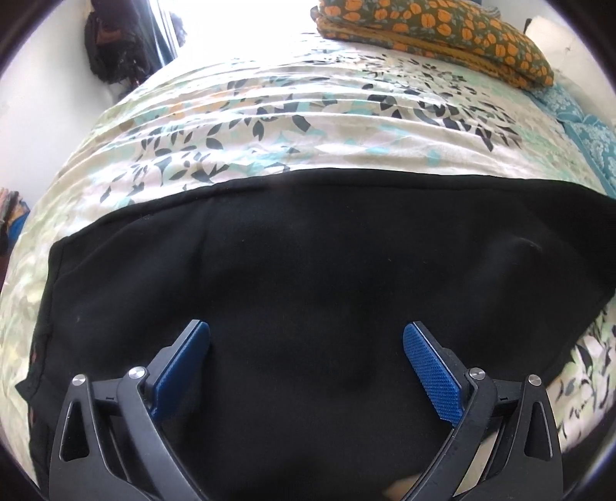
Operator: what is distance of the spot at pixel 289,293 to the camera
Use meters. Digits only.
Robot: 0.128
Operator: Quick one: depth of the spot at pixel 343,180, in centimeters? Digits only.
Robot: 17.2
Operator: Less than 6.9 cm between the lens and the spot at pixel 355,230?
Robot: no
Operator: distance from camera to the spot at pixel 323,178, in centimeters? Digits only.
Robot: 17.4
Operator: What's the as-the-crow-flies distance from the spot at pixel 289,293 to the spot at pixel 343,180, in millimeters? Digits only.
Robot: 96
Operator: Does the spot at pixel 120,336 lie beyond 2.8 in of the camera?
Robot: yes
